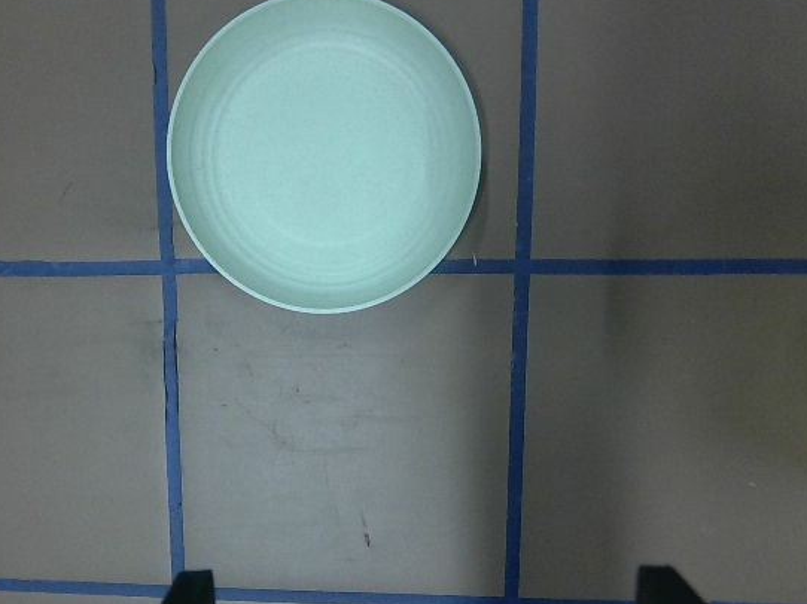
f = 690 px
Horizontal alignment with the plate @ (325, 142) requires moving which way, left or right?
left

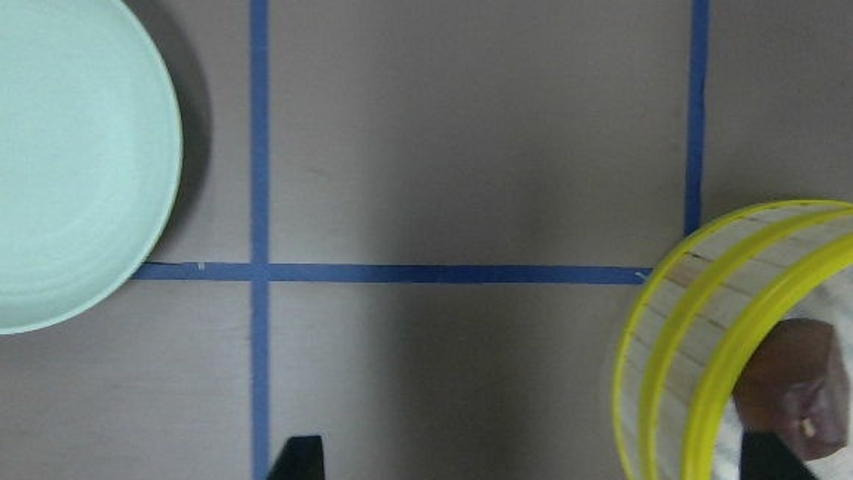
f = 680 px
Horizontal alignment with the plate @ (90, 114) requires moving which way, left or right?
left

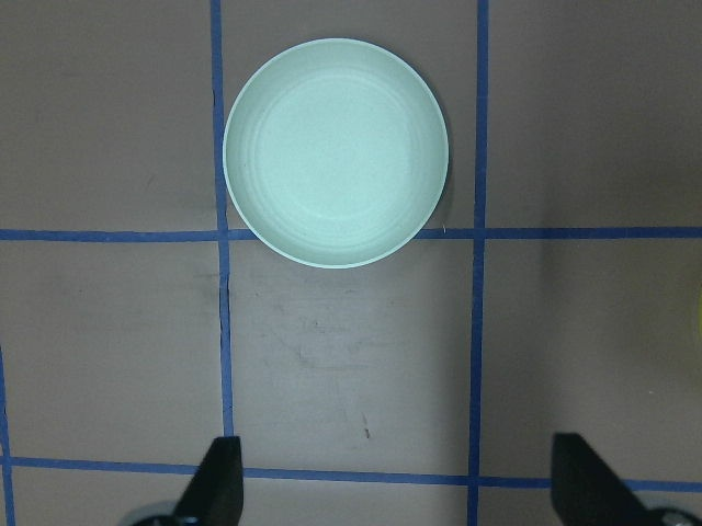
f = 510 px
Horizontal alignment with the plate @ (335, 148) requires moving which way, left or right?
left

